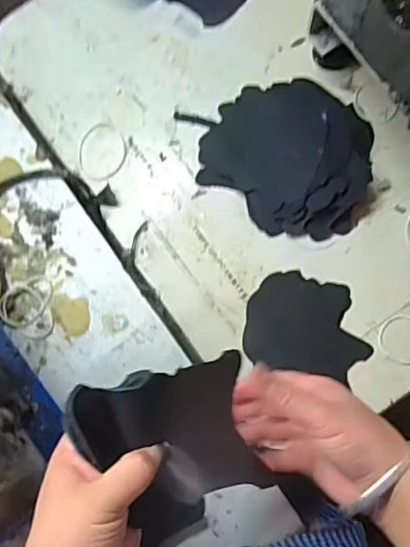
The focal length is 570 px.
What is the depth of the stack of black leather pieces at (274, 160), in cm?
54.7
